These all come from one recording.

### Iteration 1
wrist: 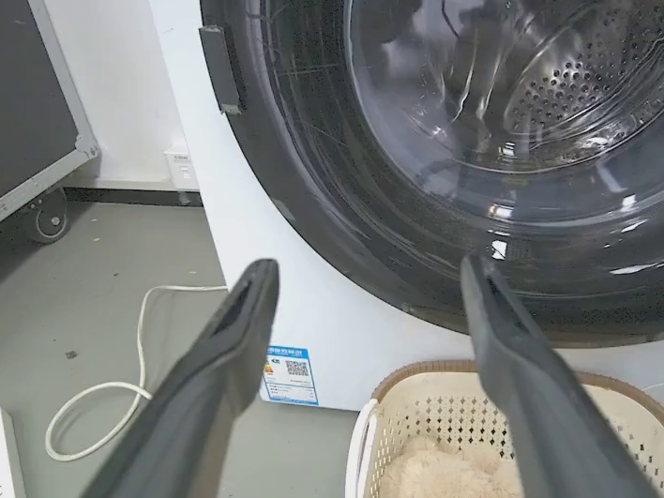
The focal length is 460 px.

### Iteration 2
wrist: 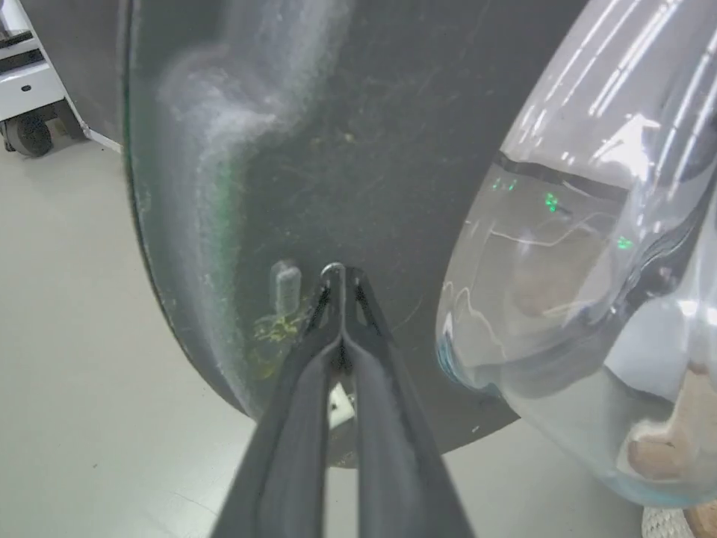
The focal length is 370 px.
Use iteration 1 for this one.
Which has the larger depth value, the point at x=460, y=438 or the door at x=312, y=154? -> the point at x=460, y=438
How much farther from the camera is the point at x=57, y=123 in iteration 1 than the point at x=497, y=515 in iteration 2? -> 0.570m
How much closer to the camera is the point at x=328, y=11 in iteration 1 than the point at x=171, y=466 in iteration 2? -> 0.207m
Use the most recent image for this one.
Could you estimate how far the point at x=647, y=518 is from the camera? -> 0.459m
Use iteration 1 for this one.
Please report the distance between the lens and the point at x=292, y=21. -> 0.327m
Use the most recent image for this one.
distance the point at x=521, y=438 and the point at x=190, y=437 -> 0.514m
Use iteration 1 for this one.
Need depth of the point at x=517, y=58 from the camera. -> 0.345m
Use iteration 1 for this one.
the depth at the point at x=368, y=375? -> 0.551m
